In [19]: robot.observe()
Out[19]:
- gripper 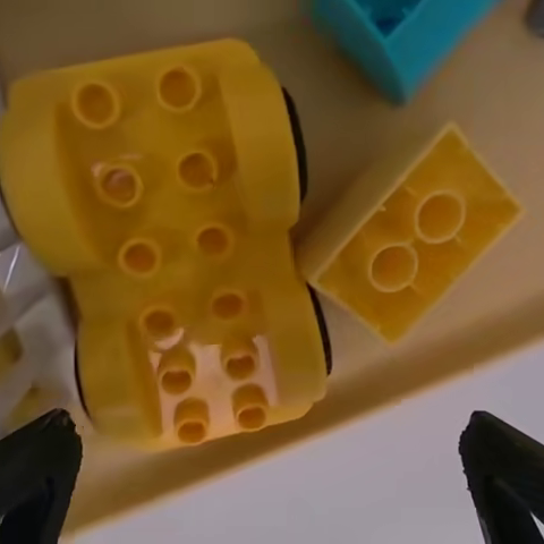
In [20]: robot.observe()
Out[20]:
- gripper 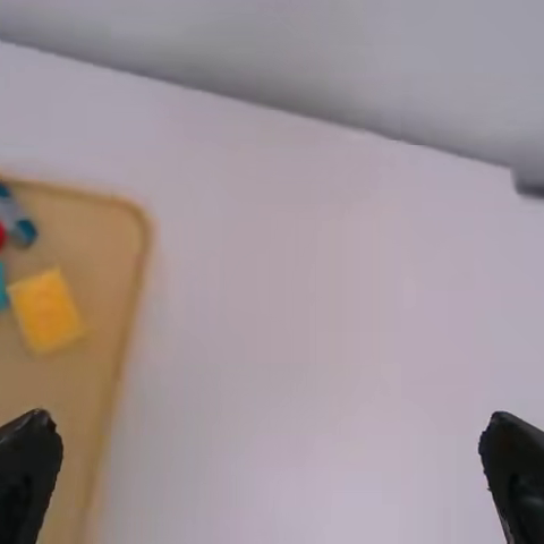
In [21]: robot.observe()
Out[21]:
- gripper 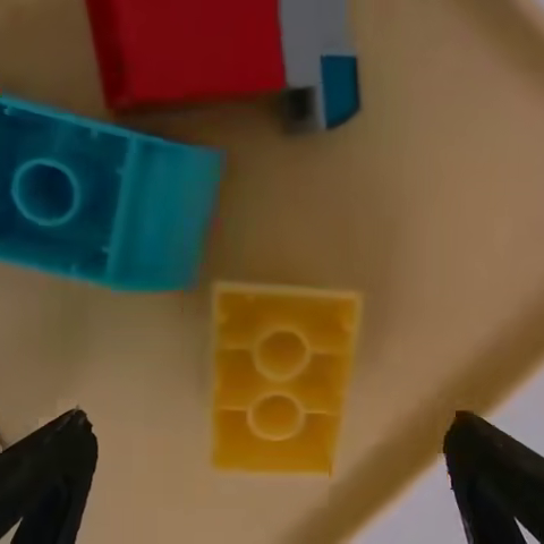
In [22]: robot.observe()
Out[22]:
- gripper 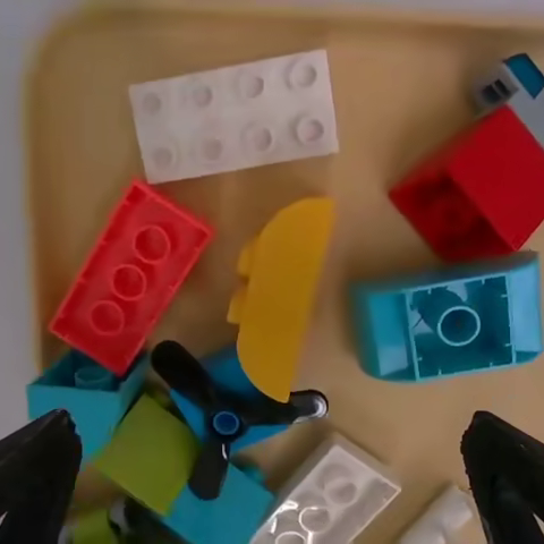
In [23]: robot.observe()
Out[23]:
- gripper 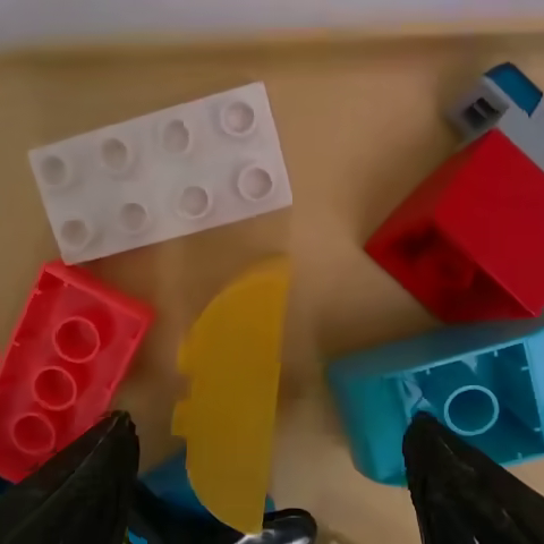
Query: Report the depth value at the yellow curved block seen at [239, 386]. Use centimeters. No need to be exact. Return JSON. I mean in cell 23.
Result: {"answer_cm": 10}
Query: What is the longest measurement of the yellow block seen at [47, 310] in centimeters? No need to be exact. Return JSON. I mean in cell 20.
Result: {"answer_cm": 5}
